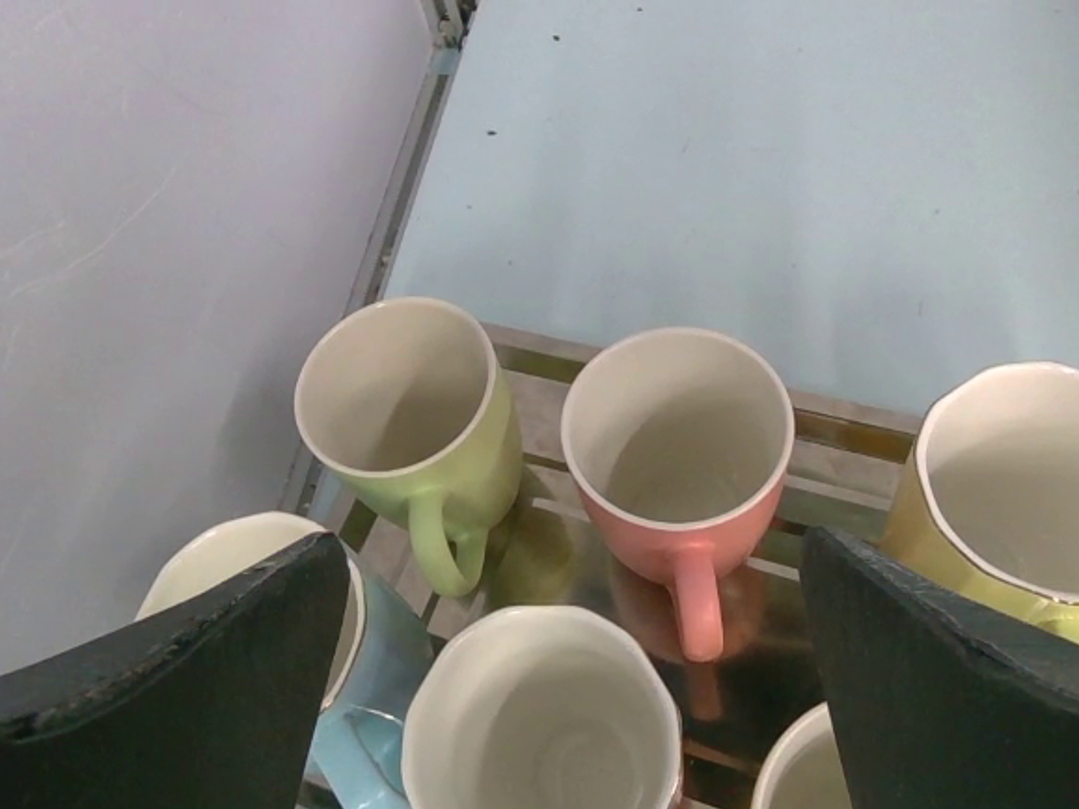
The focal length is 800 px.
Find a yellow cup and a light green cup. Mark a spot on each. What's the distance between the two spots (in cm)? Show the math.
Yellow cup: pixel (1059, 489), depth ~ 28.7 cm
Light green cup: pixel (407, 401), depth ~ 36.9 cm
Gap across the image ~ 25.5 cm
Depth gap = 36.9 - 28.7 = 8.2 cm
Total distance = sqrt(gap across the image**2 + depth gap**2) = sqrt(25.5**2 + 8.2**2) = 26.8 cm
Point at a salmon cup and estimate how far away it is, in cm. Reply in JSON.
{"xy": [677, 438], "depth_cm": 36.0}
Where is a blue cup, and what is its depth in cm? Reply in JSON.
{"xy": [364, 755], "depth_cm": 24.8}
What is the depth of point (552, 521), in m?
0.39
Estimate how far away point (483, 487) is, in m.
0.33
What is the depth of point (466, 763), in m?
0.28
